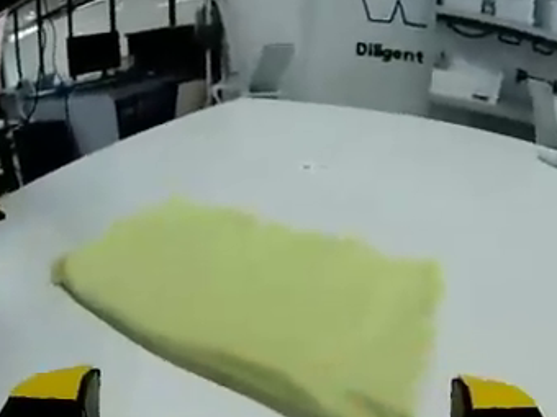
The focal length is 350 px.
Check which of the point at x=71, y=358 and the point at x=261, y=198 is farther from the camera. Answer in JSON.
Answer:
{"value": "point at x=261, y=198"}
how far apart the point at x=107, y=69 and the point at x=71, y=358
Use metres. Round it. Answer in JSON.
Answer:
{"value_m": 3.06}
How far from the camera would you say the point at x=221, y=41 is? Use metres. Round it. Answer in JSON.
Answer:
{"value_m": 2.45}
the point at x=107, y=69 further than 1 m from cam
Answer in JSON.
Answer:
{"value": true}
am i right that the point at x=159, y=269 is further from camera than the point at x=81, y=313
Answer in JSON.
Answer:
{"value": true}
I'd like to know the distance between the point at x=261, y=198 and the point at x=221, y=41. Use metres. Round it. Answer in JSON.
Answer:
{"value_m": 2.38}
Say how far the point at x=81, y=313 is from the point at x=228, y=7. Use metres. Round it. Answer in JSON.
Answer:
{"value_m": 2.67}
